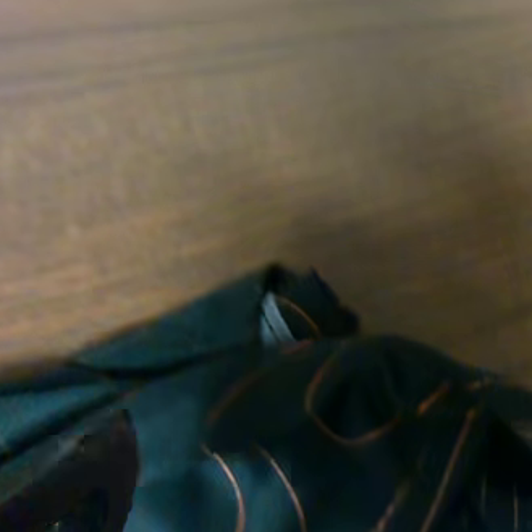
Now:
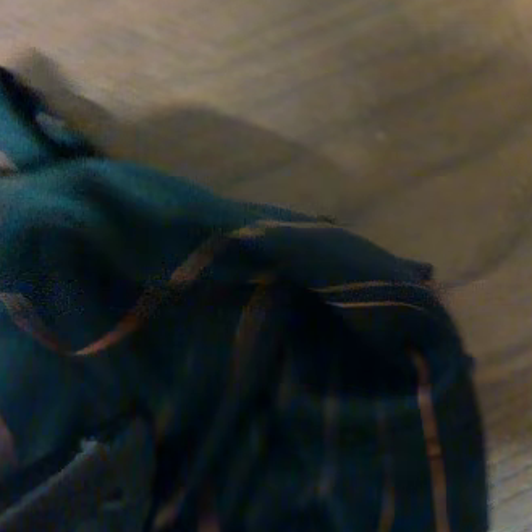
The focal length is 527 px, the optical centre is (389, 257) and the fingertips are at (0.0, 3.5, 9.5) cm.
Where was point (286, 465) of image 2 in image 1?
out of view
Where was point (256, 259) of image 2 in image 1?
[471, 401]
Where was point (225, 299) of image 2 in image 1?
[451, 425]
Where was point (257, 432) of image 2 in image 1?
[466, 517]
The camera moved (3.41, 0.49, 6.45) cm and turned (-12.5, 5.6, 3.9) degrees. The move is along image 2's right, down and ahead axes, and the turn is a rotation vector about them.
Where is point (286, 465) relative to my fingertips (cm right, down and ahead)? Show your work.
Same point in image 1: out of view, so can't triangulate
Depth ≈ 9.8 cm
Right of the camera = (x - centre x) · depth / focal length = (286 - 389) · 9.8 / 527 = -1.9 cm
Down from the camera = (y - centre y) · depth / focal length = (465 - 257) · 9.8 / 527 = 3.9 cm
From the fingertips = (right, down, depth) - fingertips = (-1.9, 3.9, 9.8) - (0.0, 3.5, 9.5) = (-1.9, 0.4, 0.3) cm
If I closed now, would that point be between the fingertips? yes
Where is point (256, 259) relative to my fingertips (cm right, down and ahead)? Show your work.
Same point in image 1: (471, 401)
Lens distortion: small
Corrected for the turn = (471, 401) rotated by (12.5, -5.6, -3.9) degrees = (422, 278)
Disparity in x = 422 - 256 = 166 px
Pixels from centre = 422 - 389 = 33 px
Depth = (focal length · move right - pixels from centre · move ahead) / disparity = (527 · 3.41 - 33 · 6.45) / 166 = (1797.07 - 212.85) / 166 = 1584.22 / 166 = 9.5 cm
Right of the camera = (x - centre x) · depth / focal length = (256 - 389) · 9.5 / 527 = -2.4 cm
Down from the camera = (y - centre y) · depth / focal length = (259 - 257) · 9.5 / 527 = 0.0 cm
From the fingertips = (right, down, depth) - fingertips = (-2.4, 0.0, 9.5) - (0.0, 3.5, 9.5) = (-2.4, -3.5, 0.0) cm
If I closed now, would that point be between the fingertips? no
